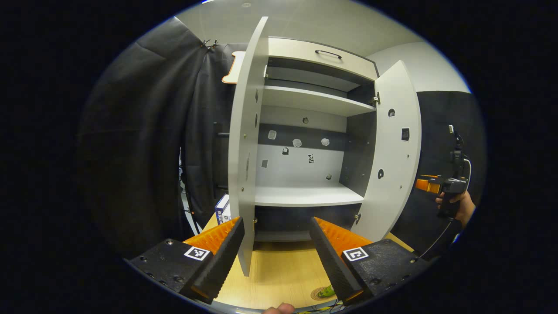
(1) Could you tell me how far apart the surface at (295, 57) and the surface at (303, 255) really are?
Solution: Approximately 92.0 cm.
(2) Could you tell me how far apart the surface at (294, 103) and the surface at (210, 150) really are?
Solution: Approximately 53.2 cm.
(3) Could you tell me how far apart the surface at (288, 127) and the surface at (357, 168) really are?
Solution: Approximately 41.0 cm.
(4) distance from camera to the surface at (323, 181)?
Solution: Estimated at 74.6 cm.
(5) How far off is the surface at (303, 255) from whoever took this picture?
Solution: The surface at (303, 255) sits about 48.9 cm away.
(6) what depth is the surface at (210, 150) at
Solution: The camera is 72.5 cm from the surface at (210, 150).
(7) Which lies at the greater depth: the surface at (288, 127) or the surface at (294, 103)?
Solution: It would be the surface at (288, 127).
